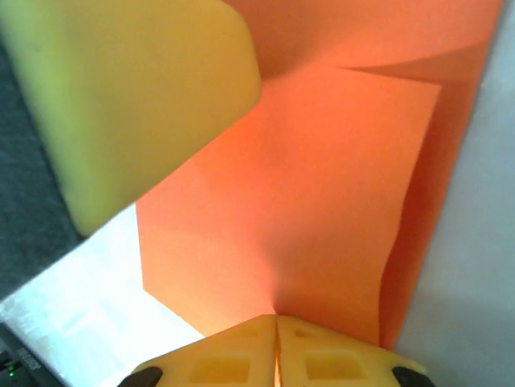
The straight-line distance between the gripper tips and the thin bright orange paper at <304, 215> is 3.7 cm.
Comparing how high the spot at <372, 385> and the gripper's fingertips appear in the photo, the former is lower.
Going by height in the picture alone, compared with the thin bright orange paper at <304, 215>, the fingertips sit lower.
